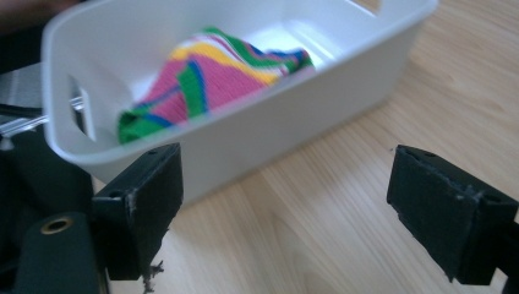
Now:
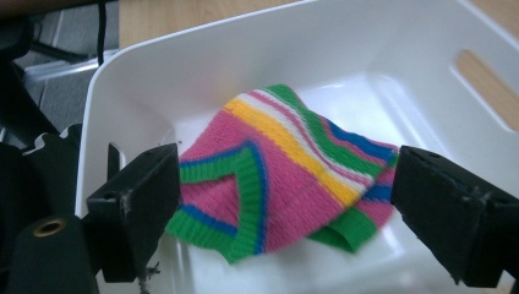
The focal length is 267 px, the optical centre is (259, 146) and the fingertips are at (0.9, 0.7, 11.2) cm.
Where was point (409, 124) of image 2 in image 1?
[320, 46]
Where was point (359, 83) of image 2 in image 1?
[277, 30]
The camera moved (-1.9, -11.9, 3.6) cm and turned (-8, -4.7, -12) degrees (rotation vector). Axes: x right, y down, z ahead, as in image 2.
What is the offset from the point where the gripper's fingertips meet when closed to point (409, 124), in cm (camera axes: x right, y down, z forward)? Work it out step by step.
Match in image 1: (320, 46)
Lens distortion: small
Without the rotation = (320, 46) rotated by (8, 4.7, 12) degrees = (374, 17)
Shift in y = 17 - 124 = -107 px
Pixels from centre = 17 - 146 = -129 px
Depth = (focal length * move down - pixels from centre * move ahead) / shift = (267 * (-11.9) - (-129) * 3.6) / (-107) = (-3177.3 - (-464.4)) / (-107) = -2712.9 / (-107) = 25.4 cm
Right of the camera = (x - centre x) * depth / focal length = (409 - 259) * 25.4 / 267 = 14.3 cm
Down from the camera = (y - centre y) * depth / focal length = (124 - 146) * 25.4 / 267 = -2.1 cm
Offset = (right, down, depth) - fingertips = (14.3, -2.1, 25.4) - (0.9, 0.7, 11.2) = (13.4, -2.8, 14.2) cm
Between the fingers? no
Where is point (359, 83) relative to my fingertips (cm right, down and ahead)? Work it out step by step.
Match in image 1: (277, 30)
Lens distortion: small
Without the rotation = (277, 30) rotated by (8, 4.7, 12) degrees = (331, -10)
Shift in y = -10 - 83 = -93 px
Pixels from centre = -10 - 146 = -156 px
Depth = (focal length * move down - pixels from centre * move ahead) / shift = (267 * (-11.9) - (-156) * 3.6) / (-93) = (-3177.3 - (-561.6)) / (-93) = -2615.7 / (-93) = 28.1 cm
Right of the camera = (x - centre x) * depth / focal length = (359 - 259) * 28.1 / 267 = 10.5 cm
Down from the camera = (y - centre y) * depth / focal length = (83 - 146) * 28.1 / 267 = -6.6 cm
Offset = (right, down, depth) - fingertips = (10.5, -6.6, 28.1) - (0.9, 0.7, 11.2) = (9.6, -7.3, 16.9) cm
Between the fingers? no
